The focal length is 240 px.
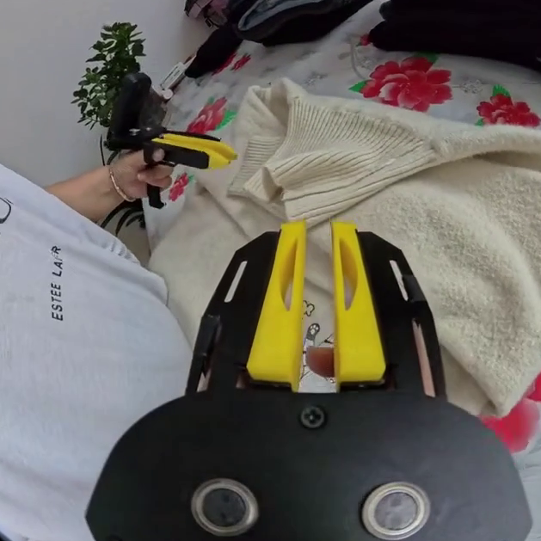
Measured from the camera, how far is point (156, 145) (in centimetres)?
26.5

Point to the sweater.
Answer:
(475,214)

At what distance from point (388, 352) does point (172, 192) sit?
761 mm

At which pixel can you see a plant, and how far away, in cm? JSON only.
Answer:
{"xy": [107, 67], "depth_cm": 69.2}

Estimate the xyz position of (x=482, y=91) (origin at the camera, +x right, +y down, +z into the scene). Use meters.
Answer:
(0.325, -0.264, 0.208)

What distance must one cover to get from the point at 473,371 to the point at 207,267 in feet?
1.44

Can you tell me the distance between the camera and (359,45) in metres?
0.38

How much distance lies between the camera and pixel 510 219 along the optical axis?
0.17 metres

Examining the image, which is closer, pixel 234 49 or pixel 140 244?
pixel 234 49

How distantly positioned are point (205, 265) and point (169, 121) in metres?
0.97

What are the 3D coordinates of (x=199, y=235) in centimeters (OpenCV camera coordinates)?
(-15.5, -7.2, 50.9)

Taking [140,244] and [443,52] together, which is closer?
[443,52]

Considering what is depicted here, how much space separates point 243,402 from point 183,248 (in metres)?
0.52

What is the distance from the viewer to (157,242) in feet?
2.16

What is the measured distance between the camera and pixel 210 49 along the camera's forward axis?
33.13 inches

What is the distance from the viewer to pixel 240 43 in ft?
2.61

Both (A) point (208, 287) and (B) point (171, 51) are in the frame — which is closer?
(A) point (208, 287)

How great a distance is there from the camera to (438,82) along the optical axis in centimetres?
25.8

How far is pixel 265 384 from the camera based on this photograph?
0.07 m
